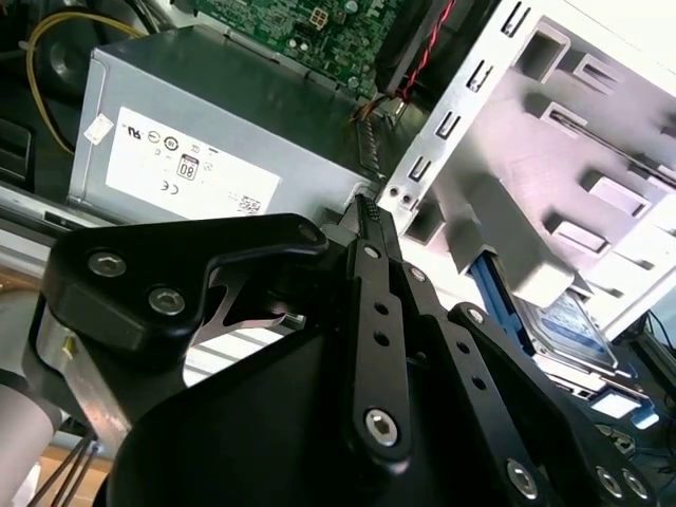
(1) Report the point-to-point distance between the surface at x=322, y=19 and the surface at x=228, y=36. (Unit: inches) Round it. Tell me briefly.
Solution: Around 3 inches.
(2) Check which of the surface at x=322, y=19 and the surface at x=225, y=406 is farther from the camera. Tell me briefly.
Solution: Looks like the surface at x=322, y=19.
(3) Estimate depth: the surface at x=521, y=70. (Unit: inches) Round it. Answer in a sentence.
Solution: The camera is 12 inches from the surface at x=521, y=70.
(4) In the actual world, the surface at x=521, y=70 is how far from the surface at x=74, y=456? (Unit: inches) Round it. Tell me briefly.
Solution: About 24 inches apart.
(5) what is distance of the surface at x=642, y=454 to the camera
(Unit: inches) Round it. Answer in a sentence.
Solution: The camera is 75 inches from the surface at x=642, y=454.
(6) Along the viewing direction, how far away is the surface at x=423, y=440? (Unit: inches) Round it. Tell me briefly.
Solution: 3 inches from the camera.
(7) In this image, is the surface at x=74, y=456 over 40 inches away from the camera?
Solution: No
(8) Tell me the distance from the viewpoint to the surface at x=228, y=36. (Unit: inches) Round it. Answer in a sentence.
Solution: That's 12 inches.
